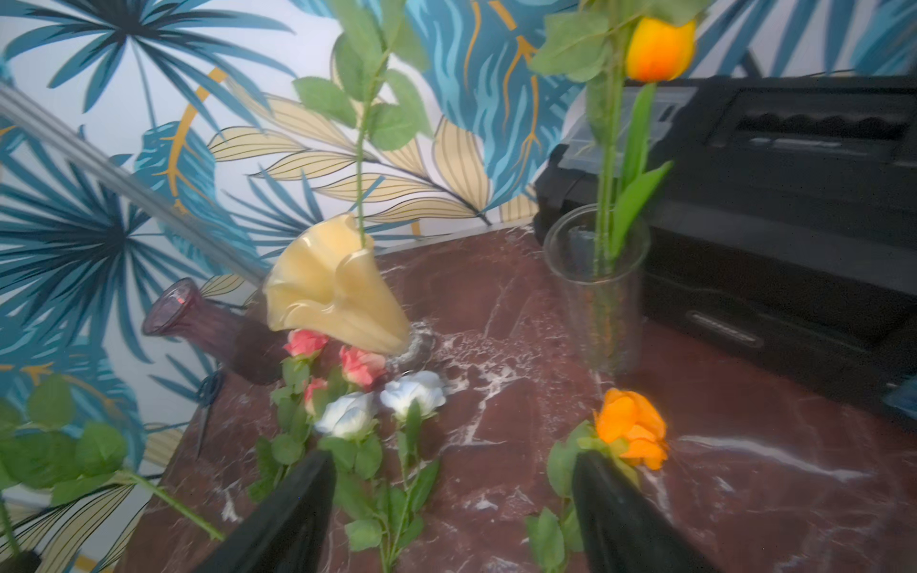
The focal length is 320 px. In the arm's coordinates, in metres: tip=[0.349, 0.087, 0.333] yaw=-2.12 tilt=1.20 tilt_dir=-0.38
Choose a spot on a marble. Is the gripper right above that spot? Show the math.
Marble: pixel (784, 484)
Spot straight below the gripper: (576, 543)
Offset right in the image: about 0.188 m
Offset up in the image: about 0.038 m
Image right, in the arm's axes = (cos(yaw), sin(yaw)) = (cos(-2.12), sin(-2.12)) = (-0.522, -0.853)
Image up, in the arm's axes = (-sin(yaw), cos(yaw)) = (0.853, -0.522)
Move = offset right * image right + offset up * image up = 0.188 * (-0.522, -0.853) + 0.038 * (0.853, -0.522) = (-0.066, -0.180) m
Target = tip + move = (0.349, 0.087) + (-0.066, -0.180) = (0.283, -0.093) m
Length of the move = sqrt((-0.066)^2 + (-0.180)^2) = 0.192 m
Lined up (within 0.02 m)? 0.192 >= 0.02, so no
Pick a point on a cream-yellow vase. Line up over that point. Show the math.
Cream-yellow vase: pixel (320, 259)
Spot straight below the gripper: (576, 543)
Offset right in the image: about -0.241 m
Offset up in the image: about 0.272 m
Image right, in the arm's axes = (cos(yaw), sin(yaw)) = (cos(-2.12), sin(-2.12)) = (-0.522, -0.853)
Image up, in the arm's axes = (-sin(yaw), cos(yaw)) = (0.853, -0.522)
Move = offset right * image right + offset up * image up = -0.241 * (-0.522, -0.853) + 0.272 * (0.853, -0.522) = (0.358, 0.064) m
Target = tip + move = (0.349, 0.087) + (0.358, 0.064) = (0.707, 0.151) m
Length of the move = sqrt(0.358^2 + 0.064^2) = 0.364 m
Already lined up (within 0.02 m)? 0.364 >= 0.02, so no
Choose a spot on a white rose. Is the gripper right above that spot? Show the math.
White rose: pixel (348, 414)
Spot straight below the gripper: (576, 543)
Offset right in the image: about -0.268 m
Offset up in the image: about 0.134 m
Image right, in the arm's axes = (cos(yaw), sin(yaw)) = (cos(-2.12), sin(-2.12)) = (-0.522, -0.853)
Image up, in the arm's axes = (-sin(yaw), cos(yaw)) = (0.853, -0.522)
Move = offset right * image right + offset up * image up = -0.268 * (-0.522, -0.853) + 0.134 * (0.853, -0.522) = (0.254, 0.159) m
Target = tip + move = (0.349, 0.087) + (0.254, 0.159) = (0.603, 0.246) m
Length of the move = sqrt(0.254^2 + 0.159^2) = 0.300 m
Lined up (within 0.02 m)? 0.300 >= 0.02, so no
